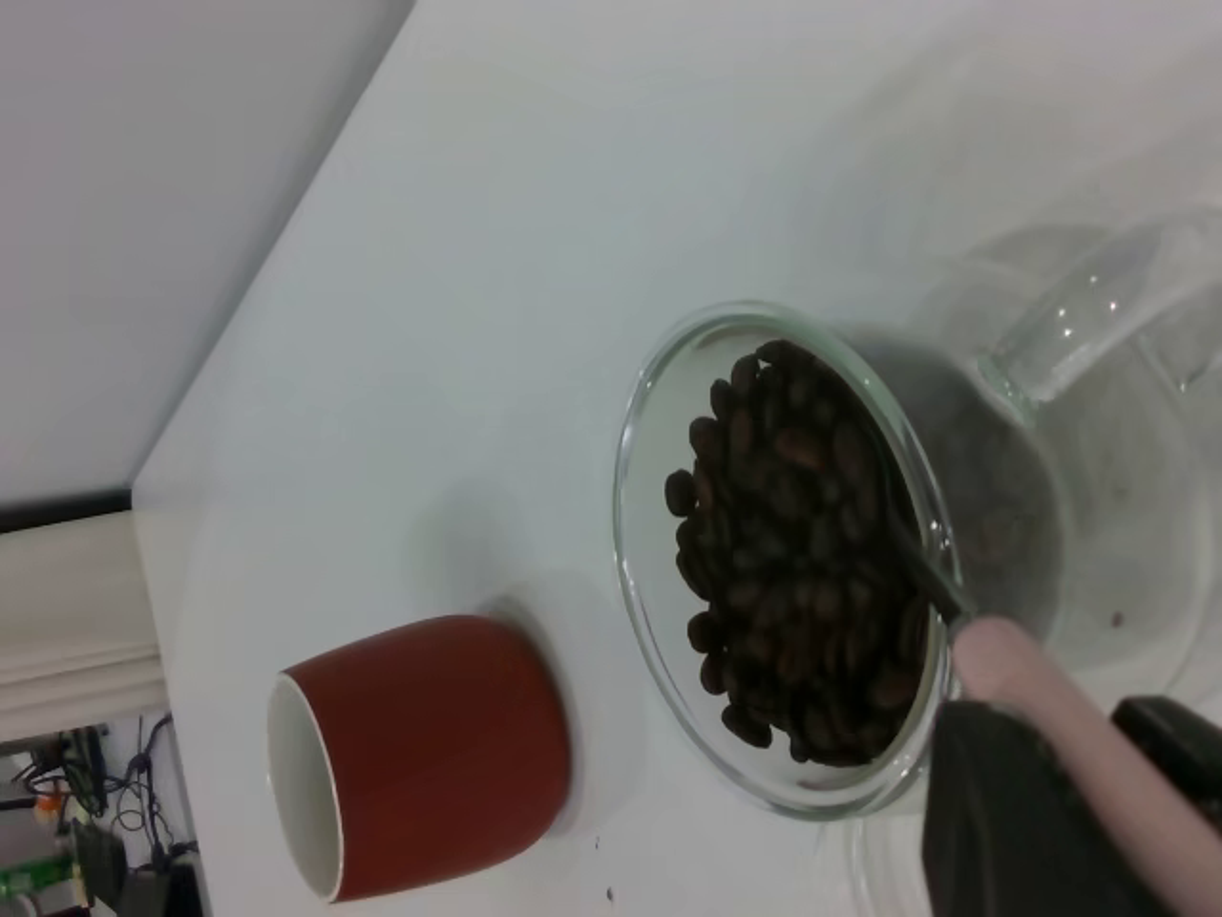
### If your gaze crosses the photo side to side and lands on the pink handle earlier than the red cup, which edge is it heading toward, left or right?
left

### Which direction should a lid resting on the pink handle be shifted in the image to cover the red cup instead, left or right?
left

